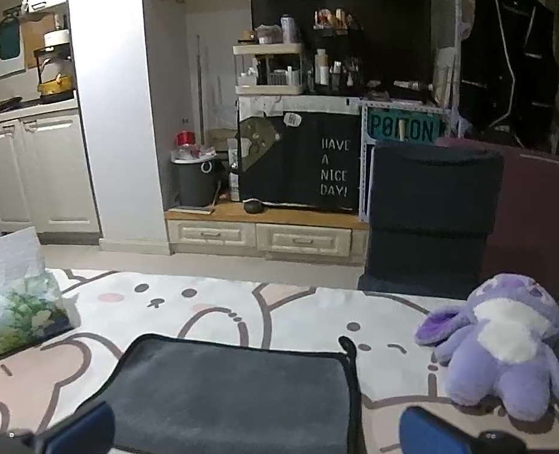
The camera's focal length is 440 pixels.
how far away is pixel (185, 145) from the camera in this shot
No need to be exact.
2.4 metres
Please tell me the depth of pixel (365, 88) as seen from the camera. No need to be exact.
2.2 metres
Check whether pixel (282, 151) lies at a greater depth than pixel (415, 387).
yes
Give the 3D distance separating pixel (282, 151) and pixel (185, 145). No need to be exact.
0.6 metres
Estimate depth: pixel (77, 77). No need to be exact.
2.1 metres
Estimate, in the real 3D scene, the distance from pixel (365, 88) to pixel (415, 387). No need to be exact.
1.9 metres
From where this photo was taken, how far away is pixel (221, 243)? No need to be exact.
2.4 metres
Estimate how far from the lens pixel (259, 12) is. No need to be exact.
2.2 metres
